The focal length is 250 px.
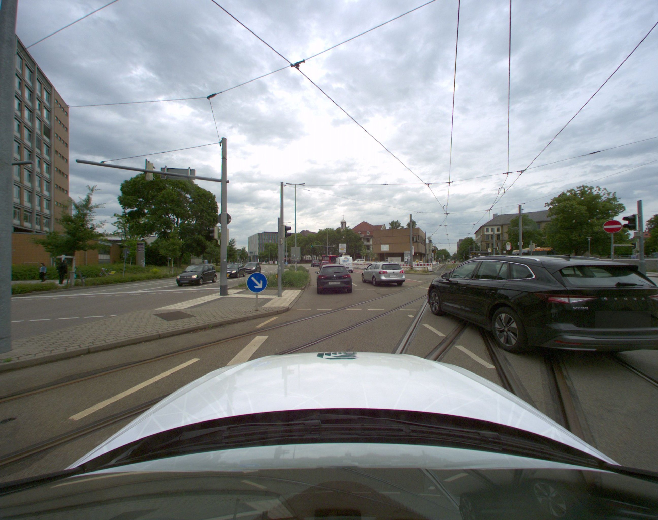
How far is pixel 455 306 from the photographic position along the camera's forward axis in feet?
18.5

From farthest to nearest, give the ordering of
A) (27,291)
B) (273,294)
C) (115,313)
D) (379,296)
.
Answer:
1. (27,291)
2. (273,294)
3. (379,296)
4. (115,313)

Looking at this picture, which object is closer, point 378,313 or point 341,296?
point 378,313

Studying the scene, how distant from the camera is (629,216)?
30.4 ft

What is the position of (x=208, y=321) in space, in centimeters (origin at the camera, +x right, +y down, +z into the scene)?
(-309, 152, 605)

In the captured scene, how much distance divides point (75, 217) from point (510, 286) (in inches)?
1030

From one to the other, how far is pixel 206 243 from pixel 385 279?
44467 mm

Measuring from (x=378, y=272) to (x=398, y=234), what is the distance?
35839mm

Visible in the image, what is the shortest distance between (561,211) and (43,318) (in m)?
95.4

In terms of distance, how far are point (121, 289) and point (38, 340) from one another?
1509 cm

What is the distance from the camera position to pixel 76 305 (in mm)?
10025

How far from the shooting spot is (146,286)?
61.6 ft

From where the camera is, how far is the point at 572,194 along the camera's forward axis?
6693cm

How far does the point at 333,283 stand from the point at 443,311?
5615 millimetres

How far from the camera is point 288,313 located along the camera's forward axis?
7474 mm

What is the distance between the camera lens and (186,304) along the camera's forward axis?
30.3 feet

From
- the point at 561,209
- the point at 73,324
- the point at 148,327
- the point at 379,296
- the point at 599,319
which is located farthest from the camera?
the point at 561,209

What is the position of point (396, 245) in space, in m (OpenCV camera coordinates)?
(12.41, -2.58, 48.61)

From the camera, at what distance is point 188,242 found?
45547mm

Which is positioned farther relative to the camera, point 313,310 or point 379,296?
point 379,296

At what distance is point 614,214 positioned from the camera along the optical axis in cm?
6417

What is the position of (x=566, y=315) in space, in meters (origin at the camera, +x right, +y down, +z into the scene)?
(3.01, 0.72, 3.19)
